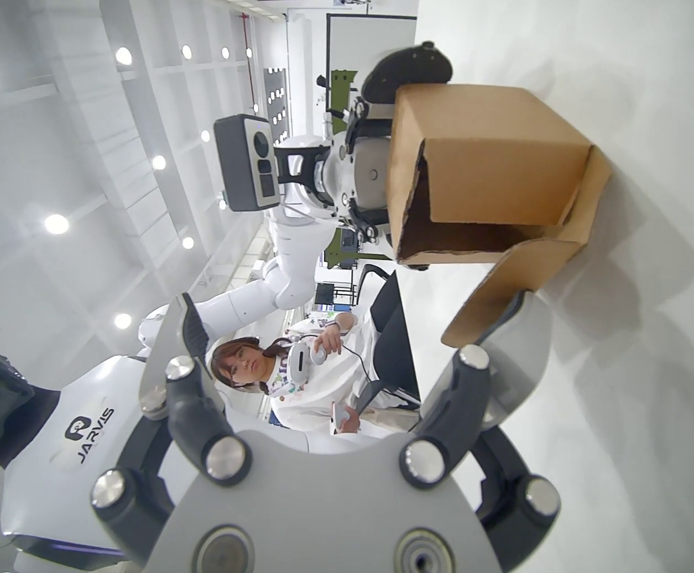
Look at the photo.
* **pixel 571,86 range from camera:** 5 inches.
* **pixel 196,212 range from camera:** 206 inches.
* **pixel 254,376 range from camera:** 41 inches.
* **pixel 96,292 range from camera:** 148 inches.
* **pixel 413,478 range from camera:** 2 inches.
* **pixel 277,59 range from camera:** 232 inches.
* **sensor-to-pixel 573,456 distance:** 5 inches.
